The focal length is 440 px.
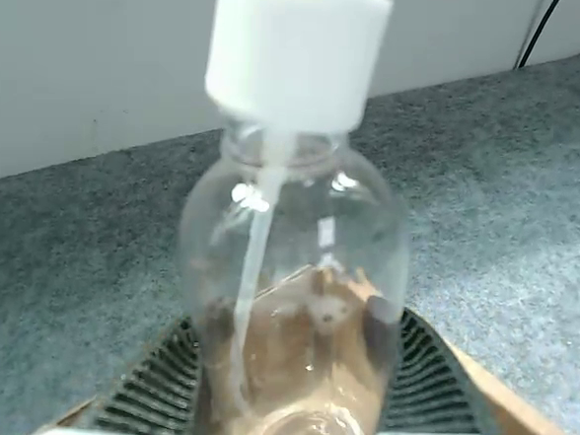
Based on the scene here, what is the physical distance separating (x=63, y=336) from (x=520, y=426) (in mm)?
170

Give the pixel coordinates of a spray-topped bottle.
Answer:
(301, 251)

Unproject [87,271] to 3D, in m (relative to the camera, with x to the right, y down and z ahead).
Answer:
(-0.096, 0.026, 0.213)

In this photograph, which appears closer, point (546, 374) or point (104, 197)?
point (546, 374)

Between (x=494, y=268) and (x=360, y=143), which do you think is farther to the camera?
(x=360, y=143)

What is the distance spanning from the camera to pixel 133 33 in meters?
0.248

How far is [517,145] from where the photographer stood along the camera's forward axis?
0.895ft

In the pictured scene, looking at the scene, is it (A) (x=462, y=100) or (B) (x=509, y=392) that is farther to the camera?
(A) (x=462, y=100)

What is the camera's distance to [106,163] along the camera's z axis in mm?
276

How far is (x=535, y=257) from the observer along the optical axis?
0.675ft

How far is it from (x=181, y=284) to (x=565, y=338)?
0.534 ft

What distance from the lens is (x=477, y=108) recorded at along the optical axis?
0.307 m

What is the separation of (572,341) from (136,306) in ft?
0.592

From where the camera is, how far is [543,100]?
1.022ft

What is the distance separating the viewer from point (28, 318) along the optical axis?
0.640ft

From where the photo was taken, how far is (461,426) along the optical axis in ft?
0.257

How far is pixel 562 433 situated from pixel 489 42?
29.7 centimetres

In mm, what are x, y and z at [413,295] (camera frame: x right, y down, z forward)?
(54, 34, 193)
